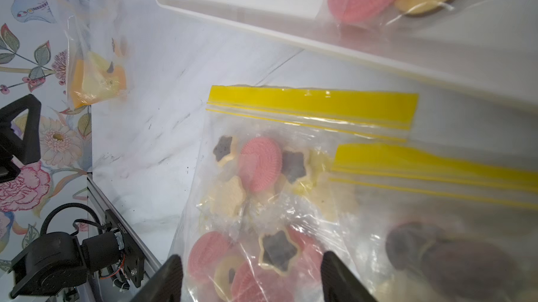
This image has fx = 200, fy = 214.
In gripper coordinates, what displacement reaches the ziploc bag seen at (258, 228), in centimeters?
0.8 cm right, 4.7 cm down, 7.2 cm forward
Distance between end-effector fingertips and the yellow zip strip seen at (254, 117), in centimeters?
Approximately 11.8 cm
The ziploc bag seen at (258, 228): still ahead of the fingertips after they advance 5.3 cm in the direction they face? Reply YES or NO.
YES
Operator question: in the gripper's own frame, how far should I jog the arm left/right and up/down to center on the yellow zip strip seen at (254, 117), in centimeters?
0.3 cm right, 3.7 cm up
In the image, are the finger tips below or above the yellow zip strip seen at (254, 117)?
Below
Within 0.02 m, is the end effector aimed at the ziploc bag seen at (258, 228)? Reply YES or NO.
NO
